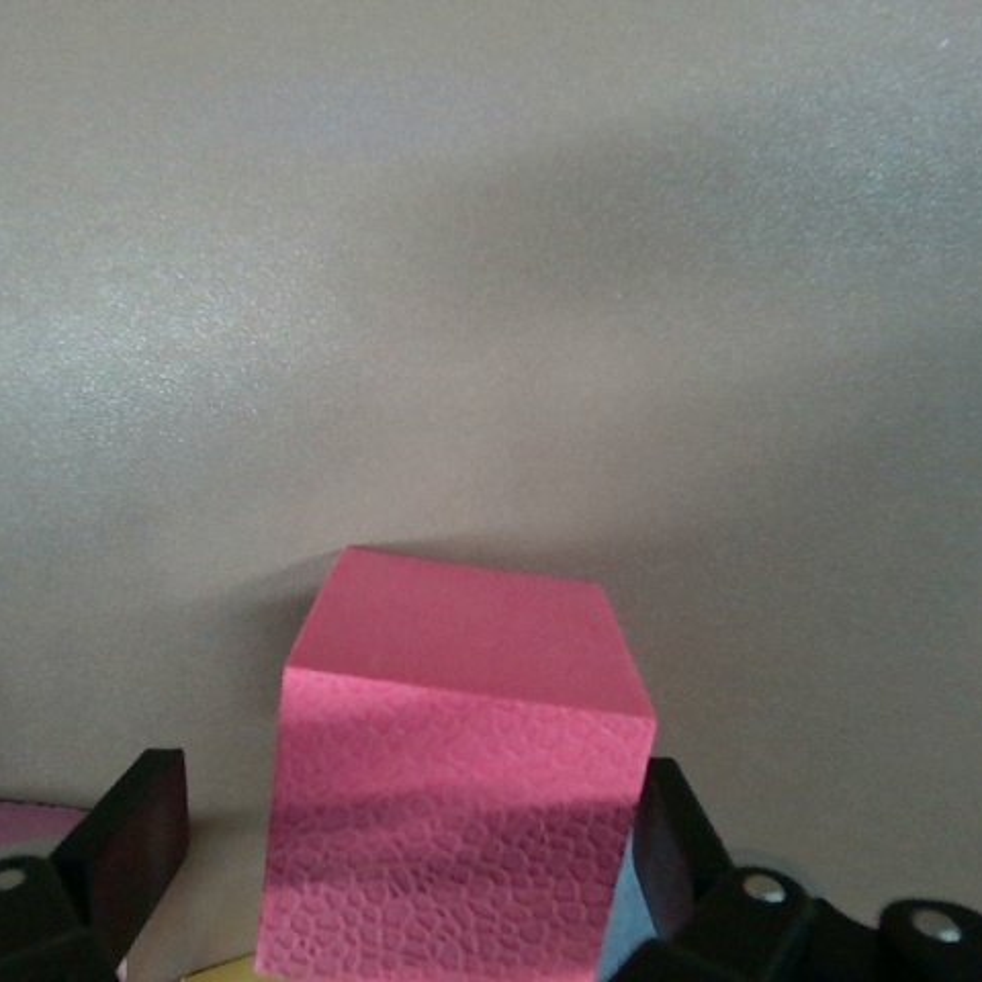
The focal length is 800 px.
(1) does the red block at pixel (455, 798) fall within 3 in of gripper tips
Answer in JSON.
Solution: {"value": true}
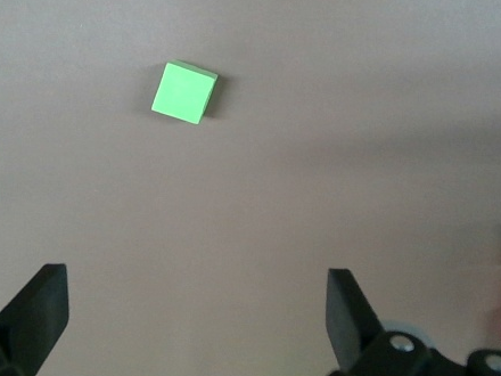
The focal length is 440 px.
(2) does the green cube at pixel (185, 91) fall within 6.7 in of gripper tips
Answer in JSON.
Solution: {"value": false}
